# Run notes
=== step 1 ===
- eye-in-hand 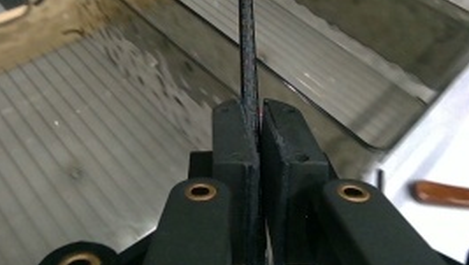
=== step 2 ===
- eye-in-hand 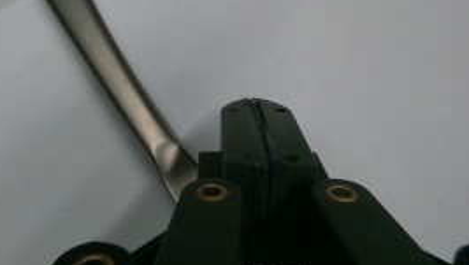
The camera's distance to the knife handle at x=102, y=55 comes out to 11.9 cm.
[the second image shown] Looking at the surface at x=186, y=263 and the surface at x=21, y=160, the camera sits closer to the surface at x=186, y=263.
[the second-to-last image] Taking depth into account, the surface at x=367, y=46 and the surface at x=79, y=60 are 25.9 cm apart.
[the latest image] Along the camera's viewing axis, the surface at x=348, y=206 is 6.8 cm out.
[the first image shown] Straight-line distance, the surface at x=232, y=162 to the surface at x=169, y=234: 2.2 cm.
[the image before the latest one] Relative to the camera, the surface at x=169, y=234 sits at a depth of 6.1 cm.
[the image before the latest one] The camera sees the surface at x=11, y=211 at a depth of 22.7 cm.
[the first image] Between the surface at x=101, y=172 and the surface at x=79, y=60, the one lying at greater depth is the surface at x=79, y=60.
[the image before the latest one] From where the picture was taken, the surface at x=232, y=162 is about 7.9 cm away.
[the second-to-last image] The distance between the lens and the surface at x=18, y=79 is 28.6 cm.
